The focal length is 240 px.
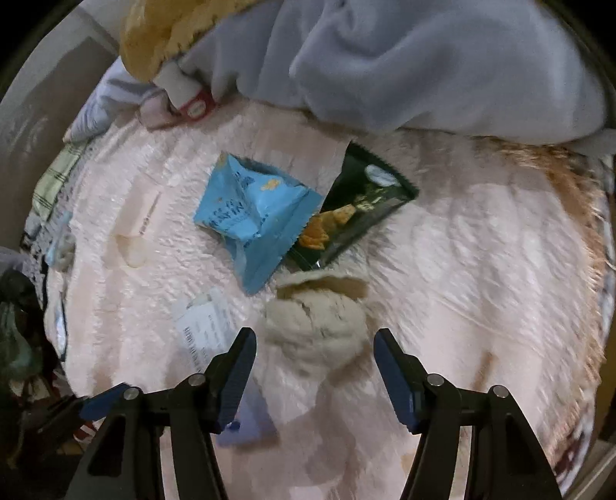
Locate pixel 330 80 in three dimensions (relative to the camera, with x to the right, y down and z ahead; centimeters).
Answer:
(1.2, -10.6, 9.9)

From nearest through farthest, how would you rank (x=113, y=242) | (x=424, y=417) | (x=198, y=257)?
(x=424, y=417) < (x=198, y=257) < (x=113, y=242)

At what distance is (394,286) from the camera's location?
0.445ft

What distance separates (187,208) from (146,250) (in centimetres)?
8.0

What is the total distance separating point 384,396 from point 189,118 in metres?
0.39

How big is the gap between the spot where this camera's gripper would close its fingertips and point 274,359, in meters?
0.04

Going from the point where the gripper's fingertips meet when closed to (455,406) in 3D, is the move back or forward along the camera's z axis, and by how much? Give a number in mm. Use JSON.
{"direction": "back", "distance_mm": 72}

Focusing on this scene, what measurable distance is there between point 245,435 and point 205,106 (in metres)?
0.37

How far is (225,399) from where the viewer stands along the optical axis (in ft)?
0.23

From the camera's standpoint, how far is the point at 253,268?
15.8 centimetres

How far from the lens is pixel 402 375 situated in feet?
0.25

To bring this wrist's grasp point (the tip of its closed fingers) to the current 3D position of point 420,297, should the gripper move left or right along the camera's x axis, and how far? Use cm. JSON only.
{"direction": "right", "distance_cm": 6.4}

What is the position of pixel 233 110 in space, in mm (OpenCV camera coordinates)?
(-94, -199, 233)

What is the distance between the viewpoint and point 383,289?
0.14 meters

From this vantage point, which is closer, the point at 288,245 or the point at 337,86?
the point at 337,86

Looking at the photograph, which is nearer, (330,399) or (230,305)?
(330,399)

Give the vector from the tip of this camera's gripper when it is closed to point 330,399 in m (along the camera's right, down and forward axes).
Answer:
(0.012, 0.045, 0.006)

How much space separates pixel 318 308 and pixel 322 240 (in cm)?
4.7

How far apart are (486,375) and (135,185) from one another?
42.8 centimetres

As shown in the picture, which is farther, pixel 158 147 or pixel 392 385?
pixel 158 147

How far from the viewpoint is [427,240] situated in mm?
133

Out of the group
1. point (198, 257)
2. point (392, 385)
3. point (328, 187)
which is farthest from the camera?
point (198, 257)

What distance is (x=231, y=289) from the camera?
0.18 metres

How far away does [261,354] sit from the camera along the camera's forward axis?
161 mm

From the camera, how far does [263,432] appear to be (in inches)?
5.33

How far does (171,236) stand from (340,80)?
220 millimetres

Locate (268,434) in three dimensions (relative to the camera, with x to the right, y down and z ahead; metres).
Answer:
(-0.029, 0.117, 0.140)
